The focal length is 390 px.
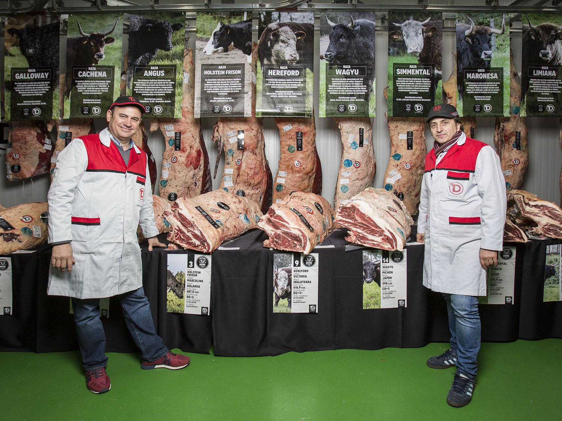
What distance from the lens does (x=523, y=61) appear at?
14.3ft

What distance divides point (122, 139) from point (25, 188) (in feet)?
10.4

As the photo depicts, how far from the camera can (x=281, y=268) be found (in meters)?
3.21

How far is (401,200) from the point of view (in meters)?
4.60

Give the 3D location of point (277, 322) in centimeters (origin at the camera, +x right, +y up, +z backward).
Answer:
(-3, -93, -326)

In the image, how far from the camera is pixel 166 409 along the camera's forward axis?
2.56 meters

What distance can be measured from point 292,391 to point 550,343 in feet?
8.02

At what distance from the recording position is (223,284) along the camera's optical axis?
3.18 m

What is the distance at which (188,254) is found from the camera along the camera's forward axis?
3169 millimetres

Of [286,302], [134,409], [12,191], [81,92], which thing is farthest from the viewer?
[12,191]

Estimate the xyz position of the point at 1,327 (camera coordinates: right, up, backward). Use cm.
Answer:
(-236, -99, -325)

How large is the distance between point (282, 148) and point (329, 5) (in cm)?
161

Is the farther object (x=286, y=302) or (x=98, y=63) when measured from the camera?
(x=98, y=63)

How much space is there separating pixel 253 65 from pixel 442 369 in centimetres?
346

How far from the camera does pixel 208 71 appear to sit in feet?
13.9

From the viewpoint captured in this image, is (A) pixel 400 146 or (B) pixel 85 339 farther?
(A) pixel 400 146

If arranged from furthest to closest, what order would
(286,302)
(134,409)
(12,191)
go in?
(12,191)
(286,302)
(134,409)

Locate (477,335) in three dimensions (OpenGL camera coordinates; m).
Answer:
(1.34, -0.86, -2.69)

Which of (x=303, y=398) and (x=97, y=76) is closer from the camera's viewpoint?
(x=303, y=398)

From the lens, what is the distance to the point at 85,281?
2.59 metres

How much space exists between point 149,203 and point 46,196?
2.91m

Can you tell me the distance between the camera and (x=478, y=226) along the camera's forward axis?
267 cm

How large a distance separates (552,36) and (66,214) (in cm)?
515
